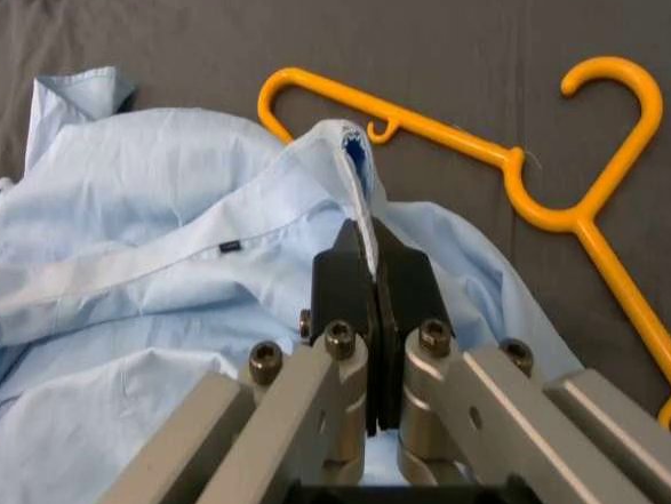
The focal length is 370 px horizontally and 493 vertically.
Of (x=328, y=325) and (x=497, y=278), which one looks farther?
(x=497, y=278)

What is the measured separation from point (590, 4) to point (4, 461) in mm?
458

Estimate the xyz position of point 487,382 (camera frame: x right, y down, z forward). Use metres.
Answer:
(0.030, 0.019, 0.073)

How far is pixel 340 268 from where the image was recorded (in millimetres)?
114

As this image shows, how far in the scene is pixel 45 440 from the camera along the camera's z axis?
0.655 feet

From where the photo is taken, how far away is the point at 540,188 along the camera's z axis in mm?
244

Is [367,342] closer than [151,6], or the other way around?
[367,342]

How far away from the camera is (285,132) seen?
0.304 meters

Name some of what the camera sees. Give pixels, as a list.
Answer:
- blue label (353, 149)
- yellow hanger (545, 216)

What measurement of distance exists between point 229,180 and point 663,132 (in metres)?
0.287

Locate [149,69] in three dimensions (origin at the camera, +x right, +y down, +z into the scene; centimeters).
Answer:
(-20.6, -15.2, 40.0)

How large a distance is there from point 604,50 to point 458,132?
0.118 m

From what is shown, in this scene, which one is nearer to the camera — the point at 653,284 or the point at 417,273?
the point at 417,273

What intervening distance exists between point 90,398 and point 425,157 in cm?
24.3

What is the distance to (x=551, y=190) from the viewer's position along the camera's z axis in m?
0.242

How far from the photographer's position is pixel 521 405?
0.224ft

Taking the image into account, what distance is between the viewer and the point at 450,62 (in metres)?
0.300

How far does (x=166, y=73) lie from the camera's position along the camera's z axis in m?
0.390
